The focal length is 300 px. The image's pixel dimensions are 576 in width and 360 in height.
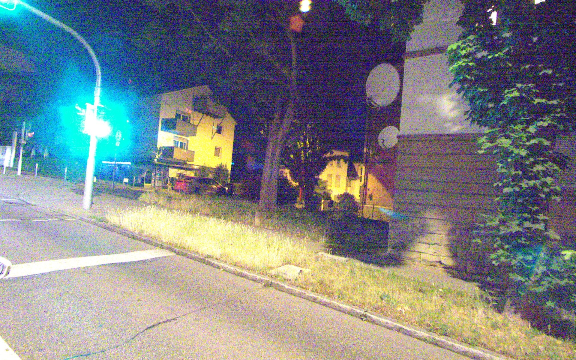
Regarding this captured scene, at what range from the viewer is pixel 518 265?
3799 mm

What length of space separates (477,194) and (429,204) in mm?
965

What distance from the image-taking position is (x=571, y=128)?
3825 mm

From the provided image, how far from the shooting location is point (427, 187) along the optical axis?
274 inches

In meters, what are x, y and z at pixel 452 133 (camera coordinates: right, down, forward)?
(3.74, -1.20, 6.78)

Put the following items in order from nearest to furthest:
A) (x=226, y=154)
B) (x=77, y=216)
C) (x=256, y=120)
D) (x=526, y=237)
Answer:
(x=526, y=237), (x=77, y=216), (x=256, y=120), (x=226, y=154)

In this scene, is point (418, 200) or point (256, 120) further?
point (256, 120)

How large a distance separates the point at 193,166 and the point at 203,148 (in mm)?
2453

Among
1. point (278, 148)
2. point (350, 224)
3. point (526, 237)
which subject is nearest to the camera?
point (526, 237)

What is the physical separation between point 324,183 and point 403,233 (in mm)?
31813

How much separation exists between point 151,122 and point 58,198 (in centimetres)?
2043

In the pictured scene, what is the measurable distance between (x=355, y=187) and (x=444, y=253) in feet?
125

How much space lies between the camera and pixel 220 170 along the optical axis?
3251cm

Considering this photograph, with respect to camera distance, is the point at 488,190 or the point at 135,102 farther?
the point at 135,102

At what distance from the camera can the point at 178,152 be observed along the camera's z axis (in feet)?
97.1

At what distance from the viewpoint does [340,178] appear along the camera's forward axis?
139 ft

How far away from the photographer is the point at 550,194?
3575 mm

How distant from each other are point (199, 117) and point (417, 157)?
99.2 feet

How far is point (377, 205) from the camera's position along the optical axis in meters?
21.1

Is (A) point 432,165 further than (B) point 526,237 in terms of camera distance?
Yes

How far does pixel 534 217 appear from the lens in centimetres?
376

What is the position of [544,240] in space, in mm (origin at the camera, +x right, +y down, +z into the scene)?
(3106, 618, 3606)

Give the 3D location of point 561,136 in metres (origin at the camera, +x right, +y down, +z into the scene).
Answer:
(3.69, -0.68, 4.02)
